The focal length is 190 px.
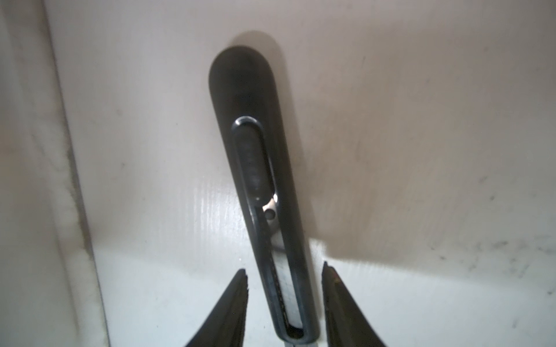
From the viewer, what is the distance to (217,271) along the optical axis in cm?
12.1

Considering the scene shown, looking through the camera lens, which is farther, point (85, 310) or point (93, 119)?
point (85, 310)

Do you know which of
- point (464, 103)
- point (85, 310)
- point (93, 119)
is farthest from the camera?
point (85, 310)

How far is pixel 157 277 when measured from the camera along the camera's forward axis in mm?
132

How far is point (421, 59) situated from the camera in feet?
0.242

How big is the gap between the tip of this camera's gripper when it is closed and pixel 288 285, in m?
0.006

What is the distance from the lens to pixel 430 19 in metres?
0.070

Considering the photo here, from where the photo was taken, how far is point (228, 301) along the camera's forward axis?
0.243 ft

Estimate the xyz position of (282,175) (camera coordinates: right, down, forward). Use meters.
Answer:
(0.002, 0.001, 0.080)

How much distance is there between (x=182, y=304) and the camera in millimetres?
136

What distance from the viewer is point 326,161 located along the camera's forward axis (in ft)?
0.298

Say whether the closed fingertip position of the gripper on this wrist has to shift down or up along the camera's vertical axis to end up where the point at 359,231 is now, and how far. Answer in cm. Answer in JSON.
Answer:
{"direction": "up", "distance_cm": 2.2}

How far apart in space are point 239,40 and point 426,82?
0.076m

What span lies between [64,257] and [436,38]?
0.751 ft

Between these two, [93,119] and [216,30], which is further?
[93,119]

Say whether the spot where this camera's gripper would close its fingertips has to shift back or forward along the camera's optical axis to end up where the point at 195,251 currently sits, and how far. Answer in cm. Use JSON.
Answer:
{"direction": "forward", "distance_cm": 2.4}

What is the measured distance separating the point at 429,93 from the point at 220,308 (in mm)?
110

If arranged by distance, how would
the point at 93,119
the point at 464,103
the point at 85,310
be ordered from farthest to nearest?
1. the point at 85,310
2. the point at 93,119
3. the point at 464,103

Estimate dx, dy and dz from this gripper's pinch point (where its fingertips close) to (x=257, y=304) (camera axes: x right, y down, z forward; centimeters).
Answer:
(-1.4, 2.9, 2.9)

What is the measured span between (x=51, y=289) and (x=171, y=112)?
0.141 metres

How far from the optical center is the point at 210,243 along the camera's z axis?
4.56 inches

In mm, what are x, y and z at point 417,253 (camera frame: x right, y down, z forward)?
(69, 38, 97)

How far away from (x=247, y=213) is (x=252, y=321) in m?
0.088

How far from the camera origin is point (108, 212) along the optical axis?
0.395 feet

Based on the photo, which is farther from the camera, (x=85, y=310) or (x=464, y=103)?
(x=85, y=310)

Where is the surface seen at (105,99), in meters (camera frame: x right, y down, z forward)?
(-0.087, -0.034, 0.097)
